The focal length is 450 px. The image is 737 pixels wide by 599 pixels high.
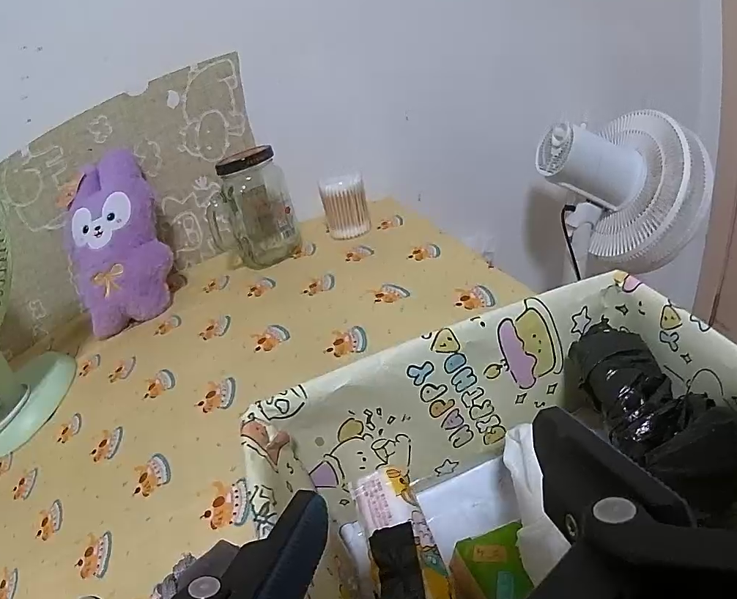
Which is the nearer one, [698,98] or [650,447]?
[650,447]

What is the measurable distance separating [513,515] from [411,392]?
0.275ft

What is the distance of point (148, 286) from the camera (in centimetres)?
50.9

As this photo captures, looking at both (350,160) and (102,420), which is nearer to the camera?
(102,420)

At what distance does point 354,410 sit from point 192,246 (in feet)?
1.73

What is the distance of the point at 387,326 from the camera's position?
0.38m

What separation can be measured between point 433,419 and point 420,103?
58.6cm

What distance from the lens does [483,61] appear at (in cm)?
65.0

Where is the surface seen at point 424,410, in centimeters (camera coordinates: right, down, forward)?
(2.4, 4.8, 19.0)

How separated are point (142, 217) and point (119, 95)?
0.610ft

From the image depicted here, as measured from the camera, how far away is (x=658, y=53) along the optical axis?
72.7 cm

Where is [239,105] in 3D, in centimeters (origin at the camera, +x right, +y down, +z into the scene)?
(-18.7, -27.1, 57.0)

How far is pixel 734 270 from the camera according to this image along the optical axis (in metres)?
0.90

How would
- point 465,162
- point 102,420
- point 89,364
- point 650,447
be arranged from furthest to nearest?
point 465,162 → point 89,364 → point 102,420 → point 650,447

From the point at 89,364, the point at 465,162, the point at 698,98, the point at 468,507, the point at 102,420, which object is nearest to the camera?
the point at 468,507

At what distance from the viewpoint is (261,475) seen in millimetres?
142

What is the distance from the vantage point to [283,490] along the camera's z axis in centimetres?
15.3

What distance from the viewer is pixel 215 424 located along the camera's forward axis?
0.32 metres

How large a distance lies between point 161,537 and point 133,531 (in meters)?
0.03

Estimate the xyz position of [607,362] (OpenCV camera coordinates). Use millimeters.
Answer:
(103, 25, 174)

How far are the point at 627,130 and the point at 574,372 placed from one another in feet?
2.05

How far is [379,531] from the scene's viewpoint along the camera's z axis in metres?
0.15

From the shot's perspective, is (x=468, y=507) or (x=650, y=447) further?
(x=468, y=507)
